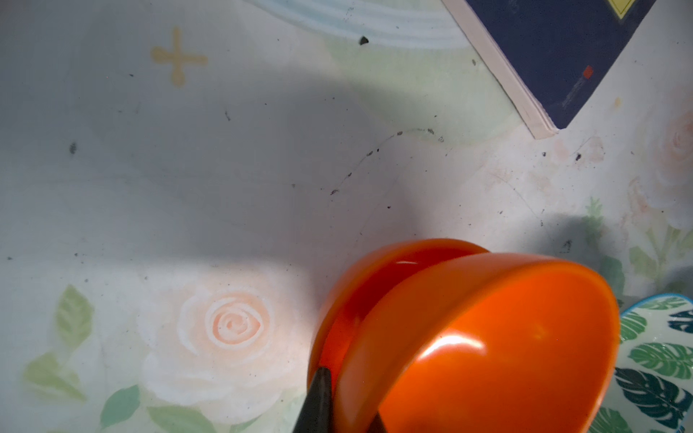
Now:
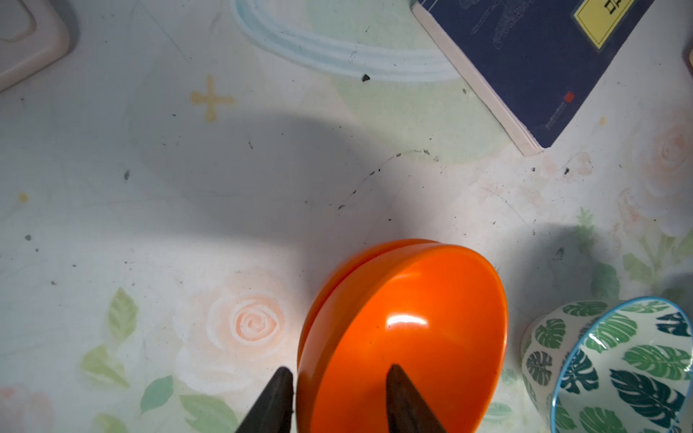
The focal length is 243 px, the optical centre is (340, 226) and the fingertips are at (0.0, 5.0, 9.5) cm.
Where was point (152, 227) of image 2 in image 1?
[108, 212]
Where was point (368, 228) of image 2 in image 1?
[365, 217]
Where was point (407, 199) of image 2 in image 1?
[408, 184]
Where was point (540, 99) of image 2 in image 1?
[557, 74]
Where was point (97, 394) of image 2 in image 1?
[46, 409]
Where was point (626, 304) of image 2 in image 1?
[644, 301]
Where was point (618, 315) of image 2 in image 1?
[630, 312]
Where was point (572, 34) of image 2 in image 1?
[593, 1]
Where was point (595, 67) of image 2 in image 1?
[616, 40]
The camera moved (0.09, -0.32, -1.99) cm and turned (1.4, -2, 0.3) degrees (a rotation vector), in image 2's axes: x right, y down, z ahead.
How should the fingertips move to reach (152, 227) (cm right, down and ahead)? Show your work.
In image 1: (108, 212)
Lens distortion: small
Without the rotation = (108, 212) rotated by (-1.4, 2, -0.3) degrees = (124, 219)
Shift in x = 124 - 152 = -28 px
Pixels from centre = 124 - 340 = -216 px
Depth = (focal length * move right - pixels from centre * move ahead) / shift = (243 * 0.09 - (-216) * (-1.99)) / (-28) = (21.87 - 429.84) / (-28) = -407.97 / (-28) = 14.6 cm
Right of the camera = (x - centre x) * depth / focal length = (152 - 340) * 14.6 / 243 = -11.3 cm
Down from the camera = (y - centre y) * depth / focal length = (227 - 226) * 14.6 / 243 = 0.1 cm
From the fingertips = (right, down, depth) - fingertips = (-11.3, 0.1, 14.6) - (0.0, 5.0, 9.5) = (-11.3, -4.9, 5.1) cm
Between the fingers? no
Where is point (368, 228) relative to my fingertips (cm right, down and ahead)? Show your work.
In image 1: (365, 217)
Lens distortion: small
Without the rotation = (365, 217) rotated by (-1.4, 2, -0.3) degrees = (374, 223)
Shift in x = 374 - 368 = 6 px, too small to triangulate
Depth ≈ 16.9 cm
Right of the camera = (x - centre x) * depth / focal length = (368 - 340) * 16.9 / 243 = 1.9 cm
Down from the camera = (y - centre y) * depth / focal length = (228 - 226) * 16.9 / 243 = 0.1 cm
From the fingertips = (right, down, depth) - fingertips = (1.9, 0.1, 16.9) - (0.0, 5.0, 9.5) = (1.9, -4.9, 7.4) cm
Between the fingers? no
